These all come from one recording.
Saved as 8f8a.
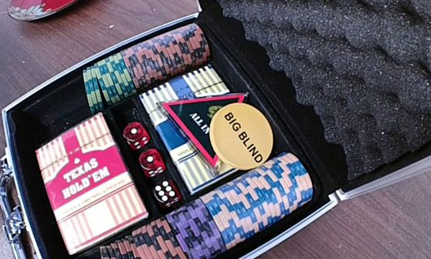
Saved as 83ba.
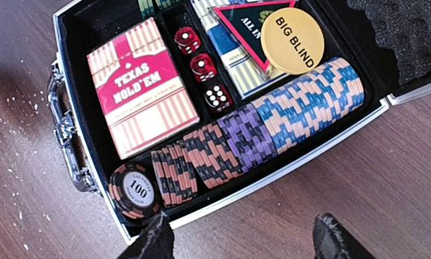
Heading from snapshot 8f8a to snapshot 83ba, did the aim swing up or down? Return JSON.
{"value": "down"}

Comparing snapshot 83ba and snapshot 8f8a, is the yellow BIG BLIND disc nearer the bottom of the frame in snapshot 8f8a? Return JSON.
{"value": "yes"}

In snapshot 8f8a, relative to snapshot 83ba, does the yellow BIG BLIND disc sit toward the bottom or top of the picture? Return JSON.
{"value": "bottom"}

